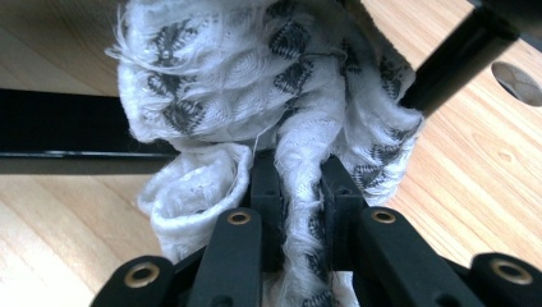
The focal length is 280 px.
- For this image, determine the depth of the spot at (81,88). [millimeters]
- 119 millimeters
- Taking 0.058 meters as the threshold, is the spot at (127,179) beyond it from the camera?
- Yes
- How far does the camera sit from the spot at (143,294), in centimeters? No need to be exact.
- 5 centimeters
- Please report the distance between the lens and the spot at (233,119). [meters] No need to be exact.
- 0.08 meters
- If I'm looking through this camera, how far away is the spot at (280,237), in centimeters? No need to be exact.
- 8 centimeters
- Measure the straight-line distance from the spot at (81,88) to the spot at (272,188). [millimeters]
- 100 millimeters
